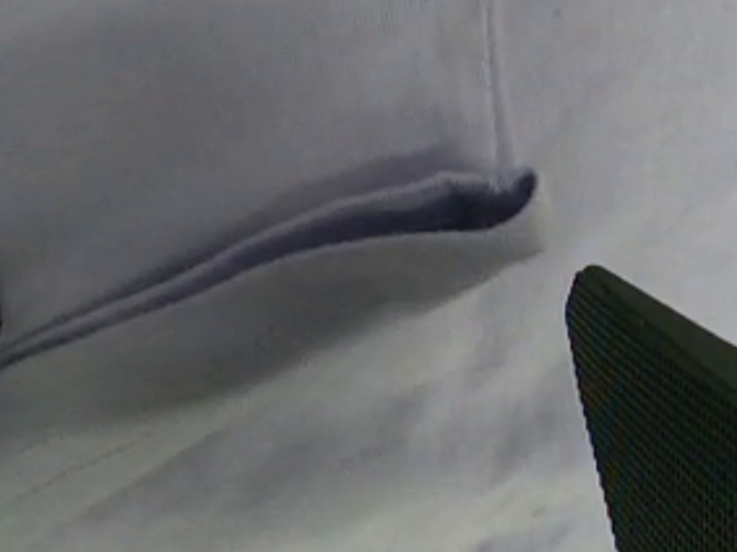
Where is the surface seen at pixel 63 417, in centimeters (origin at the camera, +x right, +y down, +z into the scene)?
(-4.9, 2.3, 16.6)

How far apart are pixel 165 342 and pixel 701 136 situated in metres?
0.10

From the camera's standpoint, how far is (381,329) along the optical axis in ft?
0.58

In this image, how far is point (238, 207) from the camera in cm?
15.8

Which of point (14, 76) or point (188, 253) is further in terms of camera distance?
point (188, 253)

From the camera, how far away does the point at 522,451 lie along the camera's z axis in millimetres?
202

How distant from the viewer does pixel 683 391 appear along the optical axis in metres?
0.11

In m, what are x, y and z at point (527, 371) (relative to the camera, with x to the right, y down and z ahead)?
(0.029, 0.017, 0.193)

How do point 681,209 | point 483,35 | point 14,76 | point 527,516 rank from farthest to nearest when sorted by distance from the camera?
1. point 527,516
2. point 681,209
3. point 483,35
4. point 14,76

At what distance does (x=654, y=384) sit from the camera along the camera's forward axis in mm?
115

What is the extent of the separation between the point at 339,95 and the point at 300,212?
0.066 feet

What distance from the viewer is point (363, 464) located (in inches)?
7.52

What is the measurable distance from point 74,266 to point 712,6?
11.3 cm

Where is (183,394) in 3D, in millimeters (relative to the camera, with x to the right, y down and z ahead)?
(-31, 19, 171)

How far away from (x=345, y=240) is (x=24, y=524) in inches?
2.84

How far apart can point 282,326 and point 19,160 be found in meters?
0.05

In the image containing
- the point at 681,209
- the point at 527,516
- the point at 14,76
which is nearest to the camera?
the point at 14,76

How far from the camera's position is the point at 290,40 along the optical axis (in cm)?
14.9

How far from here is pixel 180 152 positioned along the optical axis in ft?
0.50

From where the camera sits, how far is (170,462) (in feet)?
0.58

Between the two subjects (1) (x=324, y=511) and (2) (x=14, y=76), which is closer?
(2) (x=14, y=76)

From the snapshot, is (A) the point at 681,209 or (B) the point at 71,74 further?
(A) the point at 681,209
